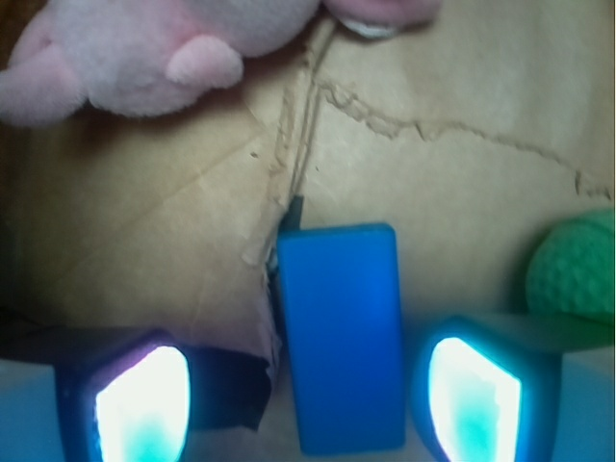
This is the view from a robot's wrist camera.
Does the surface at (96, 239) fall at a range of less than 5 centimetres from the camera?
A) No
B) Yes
A
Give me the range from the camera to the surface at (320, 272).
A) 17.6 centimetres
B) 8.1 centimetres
B
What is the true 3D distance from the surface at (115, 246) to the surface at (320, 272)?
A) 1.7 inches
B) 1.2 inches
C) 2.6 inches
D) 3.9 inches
C
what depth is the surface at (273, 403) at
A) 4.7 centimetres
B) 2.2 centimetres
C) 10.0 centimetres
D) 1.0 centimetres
C
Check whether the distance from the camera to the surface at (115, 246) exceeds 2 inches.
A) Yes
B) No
A
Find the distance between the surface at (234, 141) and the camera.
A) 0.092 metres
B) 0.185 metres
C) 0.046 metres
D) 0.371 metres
A
